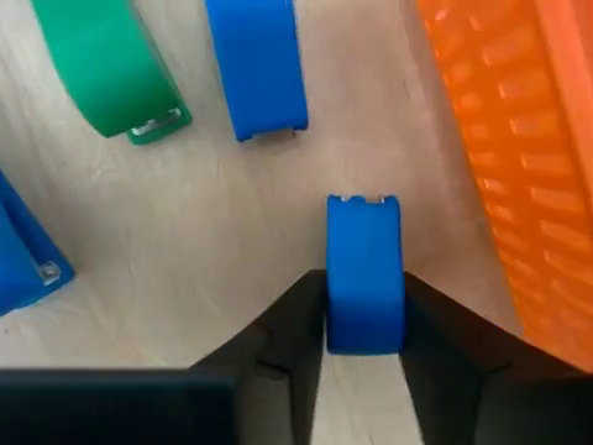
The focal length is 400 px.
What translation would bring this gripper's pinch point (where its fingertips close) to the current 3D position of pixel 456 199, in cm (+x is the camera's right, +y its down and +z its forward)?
(2.6, -2.5, 0.0)

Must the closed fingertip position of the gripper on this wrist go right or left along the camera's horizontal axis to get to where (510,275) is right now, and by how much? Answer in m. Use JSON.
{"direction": "right", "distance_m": 0.040}

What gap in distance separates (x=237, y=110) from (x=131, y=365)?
71 mm

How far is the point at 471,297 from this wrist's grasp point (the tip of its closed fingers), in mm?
33

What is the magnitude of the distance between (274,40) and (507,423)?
78 mm

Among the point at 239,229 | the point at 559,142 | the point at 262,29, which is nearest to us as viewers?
the point at 559,142

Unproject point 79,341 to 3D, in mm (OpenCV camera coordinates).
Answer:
(-55, 30, 105)

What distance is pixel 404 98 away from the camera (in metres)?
0.104

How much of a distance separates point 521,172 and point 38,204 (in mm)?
109

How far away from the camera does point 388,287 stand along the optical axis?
8.9cm

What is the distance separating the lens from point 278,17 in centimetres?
8.0

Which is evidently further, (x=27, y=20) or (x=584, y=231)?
(x=27, y=20)

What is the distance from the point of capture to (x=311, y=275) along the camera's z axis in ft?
0.325

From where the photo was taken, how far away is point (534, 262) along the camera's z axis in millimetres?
86

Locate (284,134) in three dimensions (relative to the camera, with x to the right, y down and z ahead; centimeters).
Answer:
(-0.3, -2.3, 10.3)

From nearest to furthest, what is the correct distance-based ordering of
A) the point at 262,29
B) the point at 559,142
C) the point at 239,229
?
the point at 559,142 < the point at 262,29 < the point at 239,229

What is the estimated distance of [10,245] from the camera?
87 mm

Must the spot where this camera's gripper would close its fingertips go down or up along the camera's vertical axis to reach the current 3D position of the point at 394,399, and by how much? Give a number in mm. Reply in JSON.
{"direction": "down", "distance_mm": 33}

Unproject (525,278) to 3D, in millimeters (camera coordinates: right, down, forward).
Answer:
(57, 14, 95)

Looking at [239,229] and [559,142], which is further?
[239,229]

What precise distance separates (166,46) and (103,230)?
0.047 meters

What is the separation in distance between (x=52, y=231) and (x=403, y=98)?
94mm

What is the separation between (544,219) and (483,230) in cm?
3.6

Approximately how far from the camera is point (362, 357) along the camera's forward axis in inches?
4.41

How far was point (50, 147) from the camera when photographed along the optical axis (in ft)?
0.324

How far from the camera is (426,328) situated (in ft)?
0.254
